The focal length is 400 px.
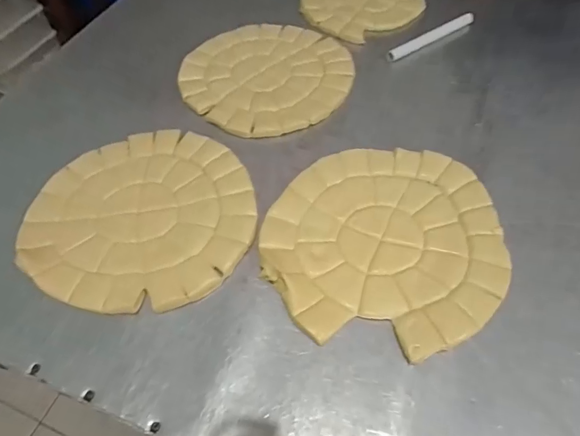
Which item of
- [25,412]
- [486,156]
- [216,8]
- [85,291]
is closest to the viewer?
[85,291]

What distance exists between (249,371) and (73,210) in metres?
0.337

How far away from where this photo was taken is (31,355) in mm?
472

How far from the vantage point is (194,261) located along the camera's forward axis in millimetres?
517

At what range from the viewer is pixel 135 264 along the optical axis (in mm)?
522

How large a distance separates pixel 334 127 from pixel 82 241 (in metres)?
0.410

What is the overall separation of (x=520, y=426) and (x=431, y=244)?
21.7 cm

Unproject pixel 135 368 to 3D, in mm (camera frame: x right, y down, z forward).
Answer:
(-175, 169, 457)

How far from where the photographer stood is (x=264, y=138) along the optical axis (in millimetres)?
638

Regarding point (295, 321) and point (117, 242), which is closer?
point (295, 321)

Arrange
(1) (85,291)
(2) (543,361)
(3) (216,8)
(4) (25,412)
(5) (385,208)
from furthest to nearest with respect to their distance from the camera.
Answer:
(4) (25,412)
(3) (216,8)
(5) (385,208)
(1) (85,291)
(2) (543,361)

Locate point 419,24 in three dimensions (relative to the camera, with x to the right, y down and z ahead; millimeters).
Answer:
(258, -384, 803)

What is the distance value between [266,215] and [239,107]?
0.224 meters

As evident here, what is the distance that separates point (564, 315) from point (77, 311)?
581 millimetres

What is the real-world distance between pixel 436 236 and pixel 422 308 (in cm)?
10.6

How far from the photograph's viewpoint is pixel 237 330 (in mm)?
474

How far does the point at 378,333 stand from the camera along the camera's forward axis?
0.466 m

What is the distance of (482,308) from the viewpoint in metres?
0.474

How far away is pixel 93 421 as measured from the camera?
1174 millimetres

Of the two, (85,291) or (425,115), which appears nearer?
(85,291)

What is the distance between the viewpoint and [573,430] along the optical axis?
0.412m

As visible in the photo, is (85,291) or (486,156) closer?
(85,291)

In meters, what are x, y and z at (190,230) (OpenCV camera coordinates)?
(-0.134, 0.017, 0.545)
